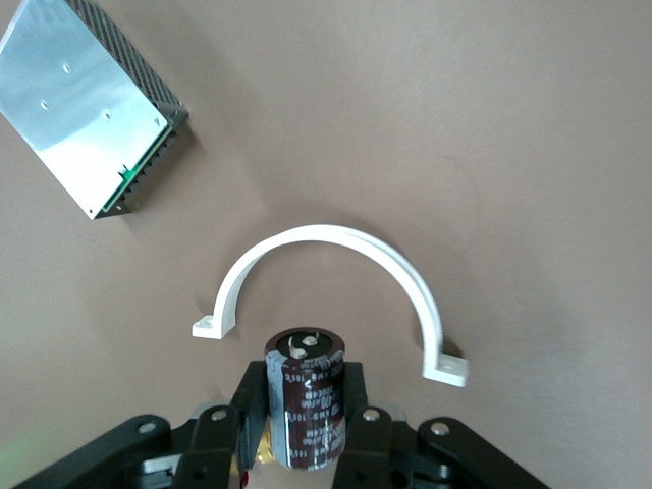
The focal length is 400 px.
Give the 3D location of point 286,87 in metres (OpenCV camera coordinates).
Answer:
(-0.028, -0.107, 0.262)

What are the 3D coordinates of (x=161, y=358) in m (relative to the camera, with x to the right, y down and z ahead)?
(-0.146, 0.095, 0.342)

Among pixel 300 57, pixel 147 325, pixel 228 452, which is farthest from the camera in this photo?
pixel 147 325

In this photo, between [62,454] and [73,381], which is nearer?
[73,381]

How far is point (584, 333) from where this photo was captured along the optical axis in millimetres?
246

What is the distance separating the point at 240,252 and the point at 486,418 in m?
0.213

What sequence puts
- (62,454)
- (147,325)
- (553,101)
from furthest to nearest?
(62,454)
(147,325)
(553,101)

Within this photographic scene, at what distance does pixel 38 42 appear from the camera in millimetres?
263

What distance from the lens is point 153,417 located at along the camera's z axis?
0.113 m

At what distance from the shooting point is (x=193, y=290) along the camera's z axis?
318 millimetres

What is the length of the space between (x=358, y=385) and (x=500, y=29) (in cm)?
21.1

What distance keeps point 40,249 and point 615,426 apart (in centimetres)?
47.0

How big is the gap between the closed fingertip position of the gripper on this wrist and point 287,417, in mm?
20

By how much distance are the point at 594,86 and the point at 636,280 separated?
116mm

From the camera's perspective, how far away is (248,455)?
5.03 inches

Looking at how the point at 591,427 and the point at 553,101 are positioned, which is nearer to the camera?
the point at 553,101

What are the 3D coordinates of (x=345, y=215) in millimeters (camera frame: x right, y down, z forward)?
(11, -23, 270)

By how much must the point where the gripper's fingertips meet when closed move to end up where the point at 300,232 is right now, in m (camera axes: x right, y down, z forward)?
(-0.009, -0.073, 0.097)

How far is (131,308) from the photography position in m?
0.339

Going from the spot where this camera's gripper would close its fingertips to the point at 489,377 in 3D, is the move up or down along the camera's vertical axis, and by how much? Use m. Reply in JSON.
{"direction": "down", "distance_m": 0.026}

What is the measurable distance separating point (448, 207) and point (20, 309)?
1.311 ft

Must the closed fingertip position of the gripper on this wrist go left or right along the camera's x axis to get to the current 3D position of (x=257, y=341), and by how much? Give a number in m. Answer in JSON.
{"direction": "left", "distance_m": 0.047}

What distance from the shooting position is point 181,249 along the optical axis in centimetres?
31.2

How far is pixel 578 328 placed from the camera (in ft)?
0.807

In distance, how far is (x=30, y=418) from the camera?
15.96 inches

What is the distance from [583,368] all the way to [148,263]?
0.327 m

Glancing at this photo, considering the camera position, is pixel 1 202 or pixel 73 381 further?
pixel 73 381
